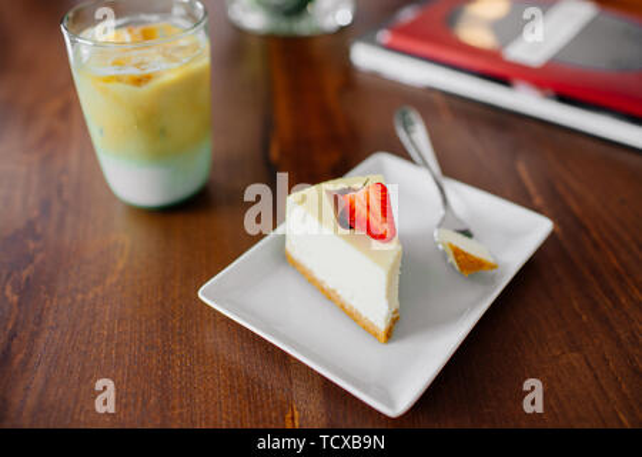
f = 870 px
From the lens, the layered yellow drink is about 538 millimeters away.
From the lens, the slice of cheesecake at (348, 247) is about 501 millimeters away.
From the lens, the silver fork is about 614 millimeters away.
From the lens, the biscuit crust base is about 515 millimeters away.
